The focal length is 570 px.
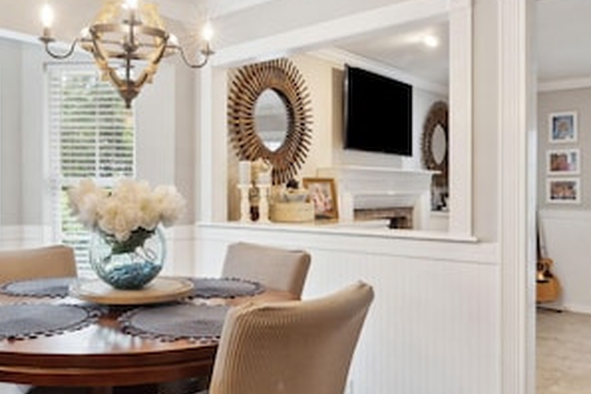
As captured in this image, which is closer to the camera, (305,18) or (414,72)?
(305,18)

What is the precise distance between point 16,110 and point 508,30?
2.91 meters

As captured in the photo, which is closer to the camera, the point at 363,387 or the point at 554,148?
the point at 363,387

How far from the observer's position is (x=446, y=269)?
263 centimetres

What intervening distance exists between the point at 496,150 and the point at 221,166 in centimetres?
173

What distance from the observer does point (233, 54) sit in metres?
3.42

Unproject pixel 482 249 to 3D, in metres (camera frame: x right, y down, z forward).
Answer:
(0.78, 0.23, 2.52)

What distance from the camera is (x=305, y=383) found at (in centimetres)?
143

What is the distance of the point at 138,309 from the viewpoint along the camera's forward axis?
185cm

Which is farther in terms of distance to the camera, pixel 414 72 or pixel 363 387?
pixel 414 72

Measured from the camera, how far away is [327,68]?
4.82 meters

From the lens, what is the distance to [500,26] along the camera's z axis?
247 centimetres

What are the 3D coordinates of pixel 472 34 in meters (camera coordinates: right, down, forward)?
(0.75, -0.70, 2.55)

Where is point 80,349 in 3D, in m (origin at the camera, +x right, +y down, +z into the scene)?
(-0.55, 0.39, 1.38)

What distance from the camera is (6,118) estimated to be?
3497 mm

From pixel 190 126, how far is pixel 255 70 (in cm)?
71

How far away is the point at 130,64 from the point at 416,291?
1.65 meters

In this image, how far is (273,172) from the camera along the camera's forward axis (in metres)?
4.18

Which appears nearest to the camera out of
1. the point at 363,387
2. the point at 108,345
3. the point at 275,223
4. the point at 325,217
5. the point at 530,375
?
the point at 108,345

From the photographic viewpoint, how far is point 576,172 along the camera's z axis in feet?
21.0

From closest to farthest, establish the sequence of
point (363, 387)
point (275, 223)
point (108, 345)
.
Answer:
point (108, 345), point (363, 387), point (275, 223)

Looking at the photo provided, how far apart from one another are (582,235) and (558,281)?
1.77ft

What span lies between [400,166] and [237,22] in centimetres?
289
